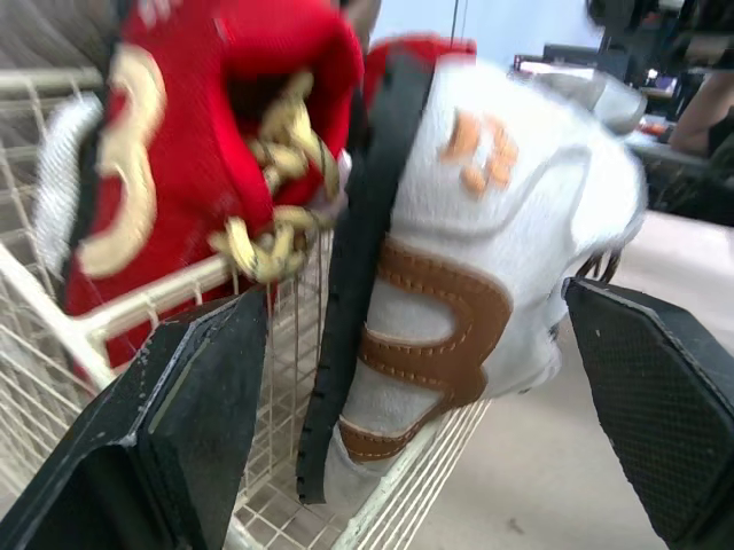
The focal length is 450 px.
(1) which one closer to camera, the point at (429, 370) or the point at (325, 478)?
Solution: the point at (429, 370)
(2) What is the Euclidean distance between the point at (247, 344) and the point at (384, 230) (cm)?
Solution: 3.5 cm
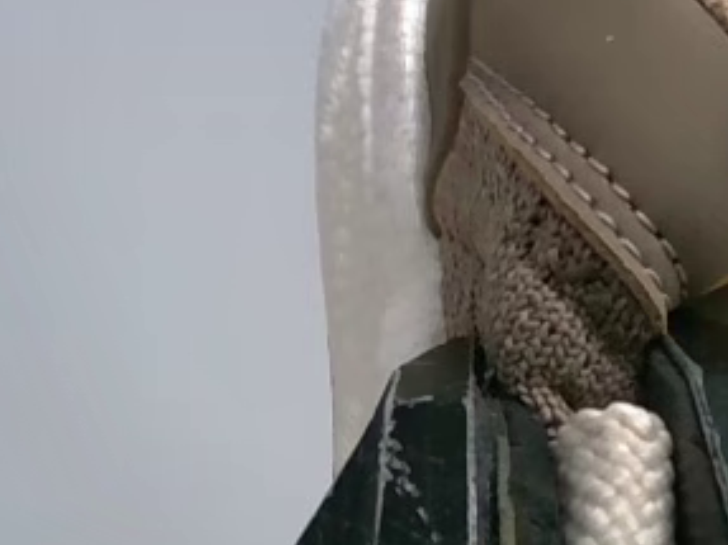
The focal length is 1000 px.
(3) What is the Euclidean distance between the point at (721, 310) and the point at (338, 59) (cm)?
Solution: 6.1 cm
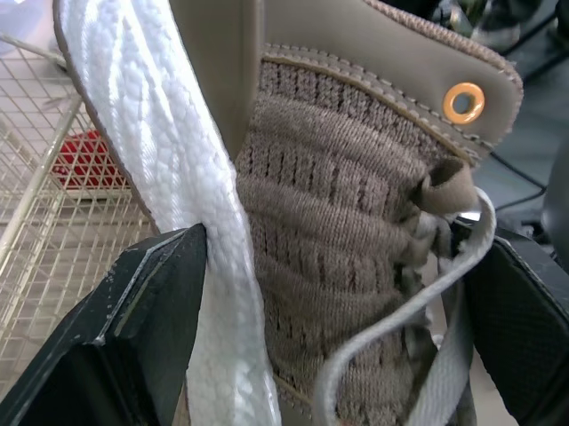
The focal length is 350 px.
(4) What is the Euclidean distance between the point at (412, 67) and the point at (508, 381) (cm)?
Solution: 6.9 cm
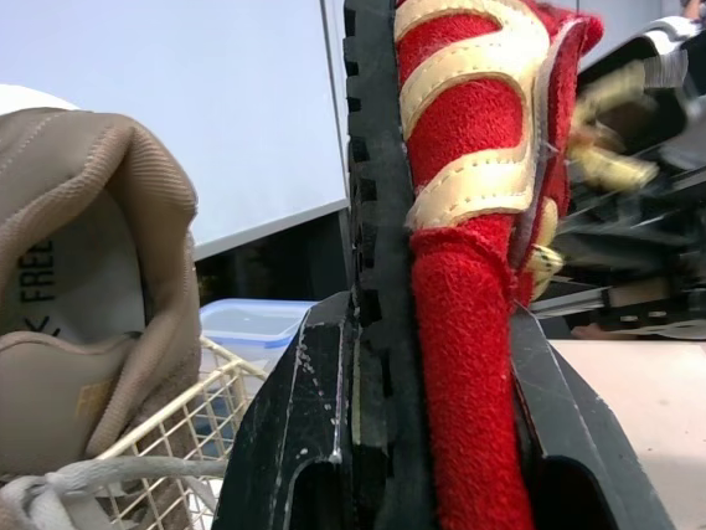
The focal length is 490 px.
(5) What is the Euclidean distance between the point at (480, 168) and the point at (426, 200) (cm)?
Solution: 0.9 cm
